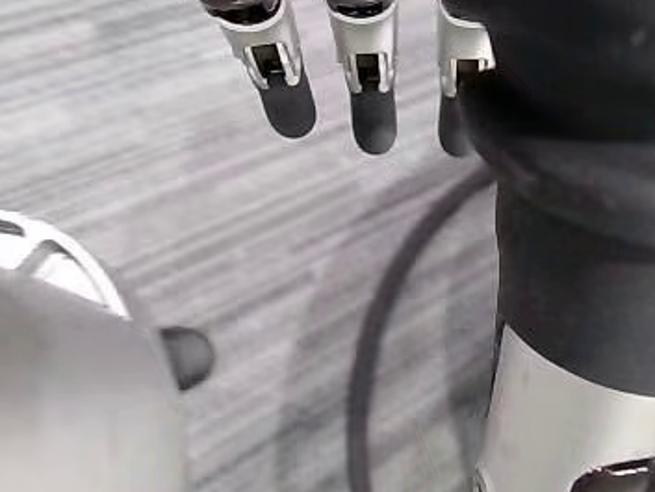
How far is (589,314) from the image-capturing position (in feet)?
0.20

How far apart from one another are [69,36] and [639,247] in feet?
2.08

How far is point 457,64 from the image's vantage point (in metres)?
0.16

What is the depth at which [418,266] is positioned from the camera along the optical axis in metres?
0.62

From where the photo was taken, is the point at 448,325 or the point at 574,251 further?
the point at 448,325

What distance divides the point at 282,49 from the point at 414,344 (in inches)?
19.10

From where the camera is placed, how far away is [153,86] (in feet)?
1.98

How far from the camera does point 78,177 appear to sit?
22.62 inches

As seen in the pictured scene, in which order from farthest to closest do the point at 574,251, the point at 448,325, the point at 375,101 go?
the point at 448,325, the point at 375,101, the point at 574,251

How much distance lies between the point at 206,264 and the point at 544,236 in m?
0.54

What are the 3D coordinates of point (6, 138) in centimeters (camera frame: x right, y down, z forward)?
(-27.7, -9.3, 56.8)

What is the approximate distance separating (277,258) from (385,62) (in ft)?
1.41

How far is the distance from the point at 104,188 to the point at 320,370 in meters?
0.27

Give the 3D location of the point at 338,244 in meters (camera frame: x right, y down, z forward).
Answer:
(0.013, -0.001, 0.610)

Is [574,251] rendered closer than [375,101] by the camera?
Yes

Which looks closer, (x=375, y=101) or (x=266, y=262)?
(x=375, y=101)

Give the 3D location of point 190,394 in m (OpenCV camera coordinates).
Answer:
(-0.128, 0.142, 0.560)

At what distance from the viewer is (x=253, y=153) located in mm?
611

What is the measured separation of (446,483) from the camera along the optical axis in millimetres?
590

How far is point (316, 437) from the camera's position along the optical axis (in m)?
0.57

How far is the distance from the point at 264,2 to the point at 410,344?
0.51 metres

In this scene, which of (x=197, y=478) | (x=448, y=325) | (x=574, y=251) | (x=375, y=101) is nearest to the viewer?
(x=574, y=251)

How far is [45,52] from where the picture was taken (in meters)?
0.59
